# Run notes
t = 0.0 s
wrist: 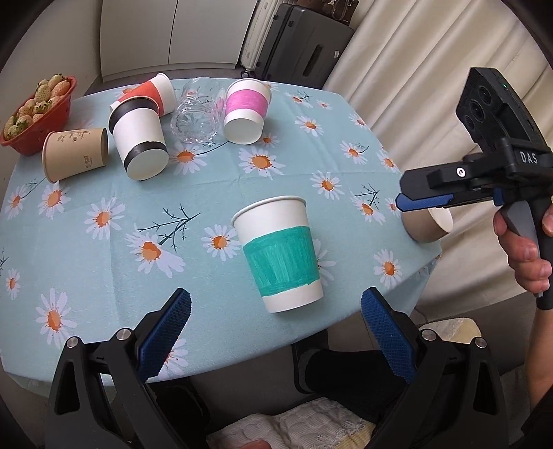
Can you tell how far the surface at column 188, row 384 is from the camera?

0.41 metres from the camera.

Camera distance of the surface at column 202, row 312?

Close to 0.18 metres.

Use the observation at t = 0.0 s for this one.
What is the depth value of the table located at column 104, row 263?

It's about 0.16 metres away.

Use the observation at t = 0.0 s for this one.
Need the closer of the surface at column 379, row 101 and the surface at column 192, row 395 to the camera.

The surface at column 192, row 395 is the nearer one.

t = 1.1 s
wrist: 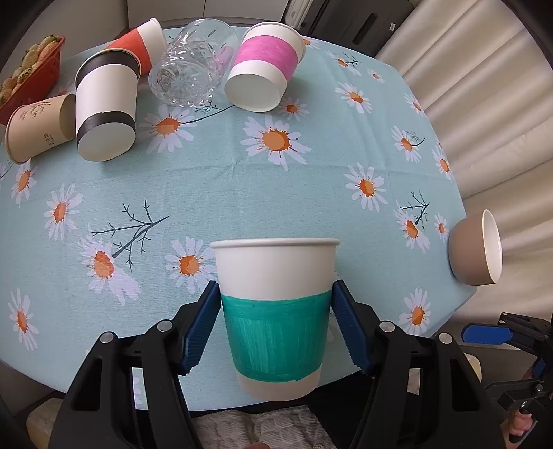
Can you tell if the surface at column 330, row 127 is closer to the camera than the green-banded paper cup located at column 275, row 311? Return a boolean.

False

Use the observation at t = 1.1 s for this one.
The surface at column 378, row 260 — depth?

0.19 metres, roughly.

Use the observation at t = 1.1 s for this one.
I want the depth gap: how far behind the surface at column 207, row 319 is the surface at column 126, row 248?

Something like 0.04 metres.

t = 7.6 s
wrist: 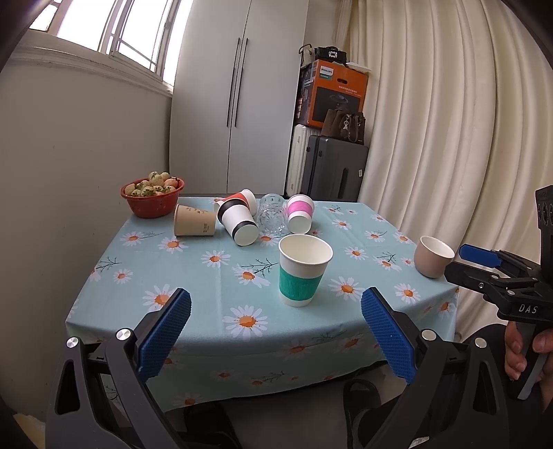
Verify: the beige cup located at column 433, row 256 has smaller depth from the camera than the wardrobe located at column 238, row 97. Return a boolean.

True

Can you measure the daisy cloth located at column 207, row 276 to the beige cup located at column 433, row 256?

About 0.45 metres, straight-line.

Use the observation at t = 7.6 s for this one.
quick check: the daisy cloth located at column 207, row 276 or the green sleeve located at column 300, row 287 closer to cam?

Pretty sure it's the green sleeve.

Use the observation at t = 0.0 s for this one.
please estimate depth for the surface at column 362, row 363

The camera is 0.33 metres from the surface at column 362, row 363.

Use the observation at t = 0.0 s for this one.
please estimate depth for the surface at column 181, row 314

About 0.10 metres from the camera.

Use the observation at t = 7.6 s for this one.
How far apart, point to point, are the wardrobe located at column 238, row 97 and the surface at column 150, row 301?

Roughly 1.63 metres.

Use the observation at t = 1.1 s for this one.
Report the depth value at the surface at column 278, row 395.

Its depth is about 0.09 metres.

